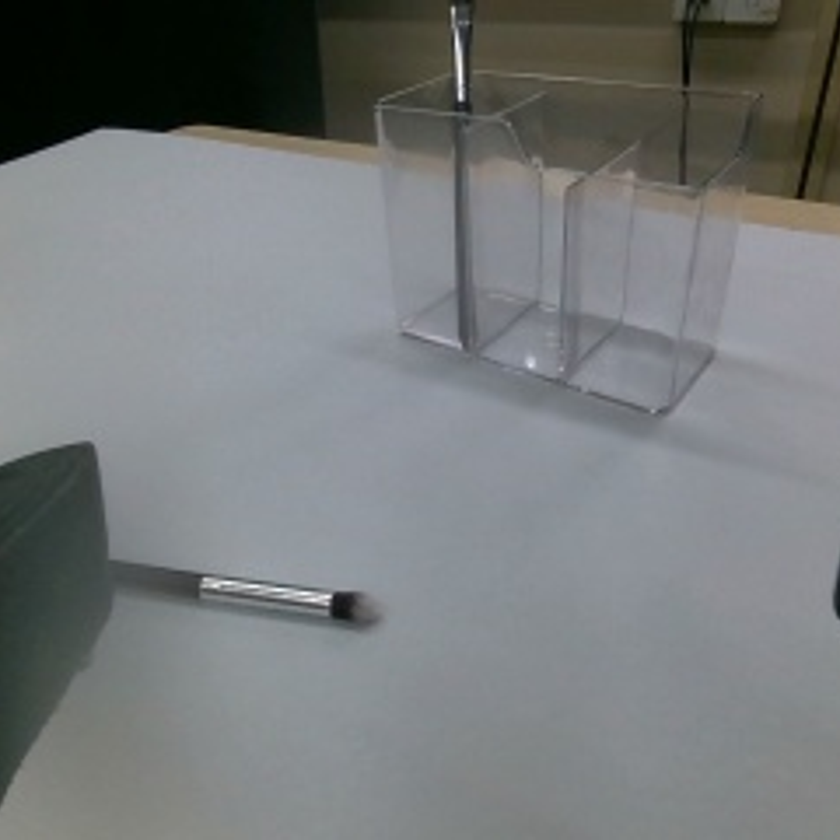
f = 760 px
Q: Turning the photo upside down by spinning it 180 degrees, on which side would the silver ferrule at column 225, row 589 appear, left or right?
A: right
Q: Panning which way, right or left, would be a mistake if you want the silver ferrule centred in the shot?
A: right
